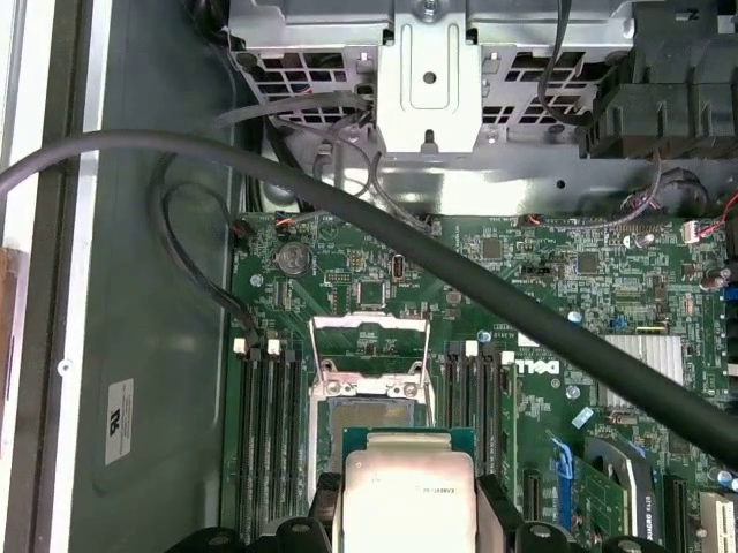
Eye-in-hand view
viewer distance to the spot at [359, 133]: 30.7 cm.
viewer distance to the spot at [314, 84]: 25.3 cm.
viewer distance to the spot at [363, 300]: 28.5 cm.
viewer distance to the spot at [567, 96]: 25.8 cm.
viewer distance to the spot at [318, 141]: 31.3 cm.
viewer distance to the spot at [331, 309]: 28.5 cm.
